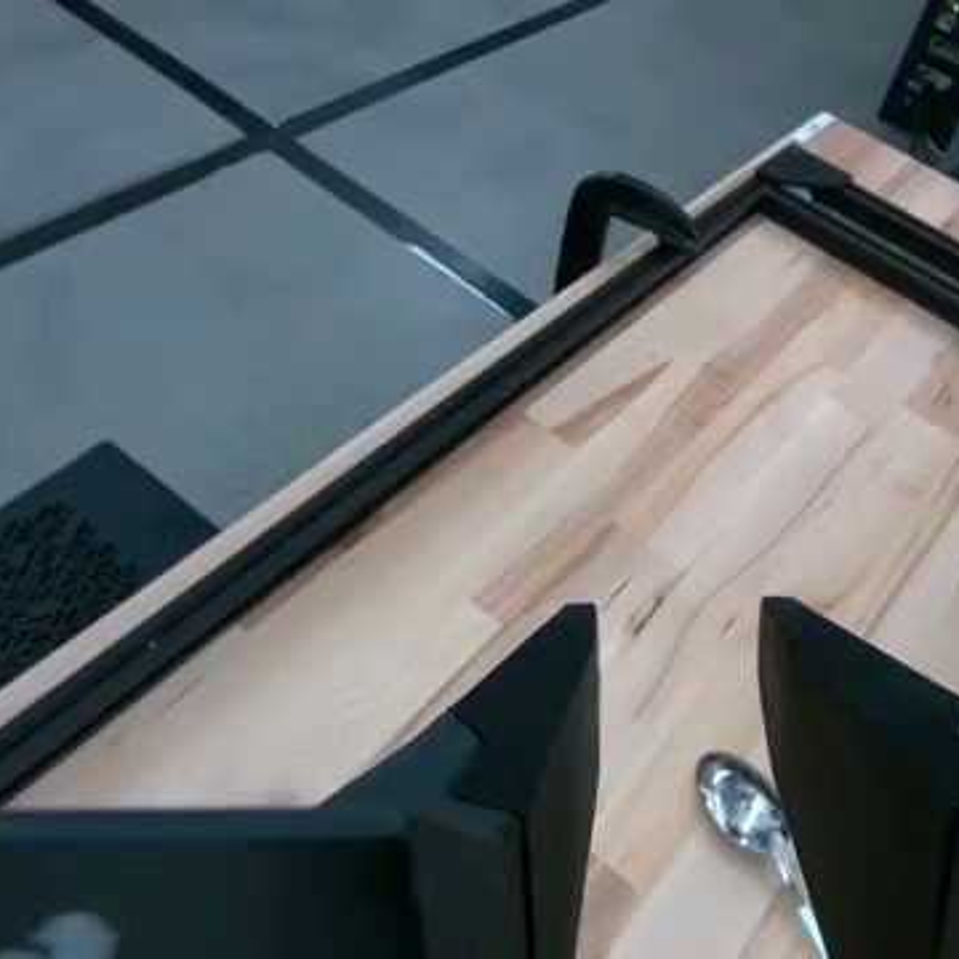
**Question:** camera to the spoon @ [739, 800] distance pls
(1) 0.591m
(2) 0.397m
(3) 0.266m
(4) 0.881m
**Answer:** 2

**Question:** side-to-side offset of the spoon @ [739, 800] from fingertips
(1) 0.054m left
(2) 0.054m right
**Answer:** 2

**Question:** Up or down, in the image from the gripper's camera, to point the fingers at the spoon @ [739, 800]?
(1) down
(2) up
**Answer:** 1

